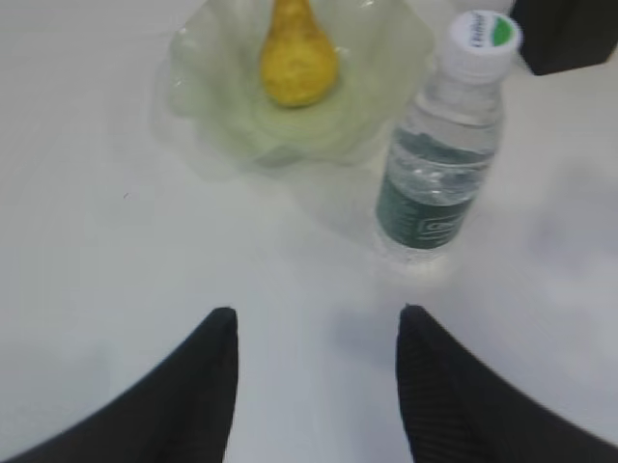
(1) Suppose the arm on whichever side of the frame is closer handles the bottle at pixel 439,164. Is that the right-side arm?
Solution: yes
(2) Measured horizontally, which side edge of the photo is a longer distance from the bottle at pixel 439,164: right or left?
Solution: left
